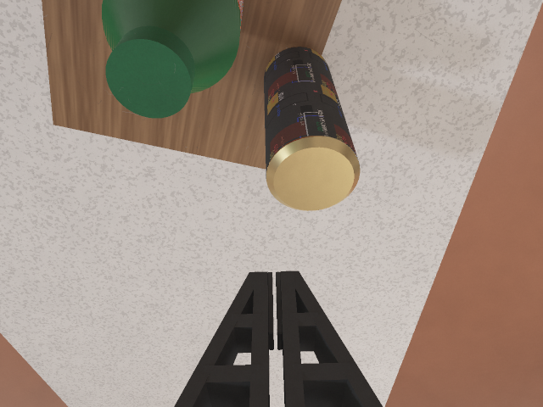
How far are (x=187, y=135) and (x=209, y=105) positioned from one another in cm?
3.6

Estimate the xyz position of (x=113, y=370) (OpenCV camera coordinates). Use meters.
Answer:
(-0.257, 0.272, 0.648)

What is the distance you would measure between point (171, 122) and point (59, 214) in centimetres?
17.2

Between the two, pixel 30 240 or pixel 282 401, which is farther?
pixel 282 401

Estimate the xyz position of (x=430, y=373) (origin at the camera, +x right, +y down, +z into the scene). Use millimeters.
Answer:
(887, 948, 2222)

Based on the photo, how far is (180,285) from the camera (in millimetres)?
501

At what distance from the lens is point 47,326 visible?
557 mm

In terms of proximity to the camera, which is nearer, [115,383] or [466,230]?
[115,383]

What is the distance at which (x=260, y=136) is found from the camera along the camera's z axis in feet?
1.175

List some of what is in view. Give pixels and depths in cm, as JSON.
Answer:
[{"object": "can", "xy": [306, 133], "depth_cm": 21.1}, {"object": "bottle", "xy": [163, 52], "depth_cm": 13.7}]

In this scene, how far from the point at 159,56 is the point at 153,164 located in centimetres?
25.0

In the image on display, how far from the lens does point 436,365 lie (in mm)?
2163

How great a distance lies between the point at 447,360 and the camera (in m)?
2.127

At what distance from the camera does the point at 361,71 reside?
32.1cm

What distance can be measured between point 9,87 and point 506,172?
4.461 ft

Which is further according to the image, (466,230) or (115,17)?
(466,230)

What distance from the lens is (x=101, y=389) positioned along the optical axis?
2.273 ft

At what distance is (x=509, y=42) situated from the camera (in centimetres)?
30.8
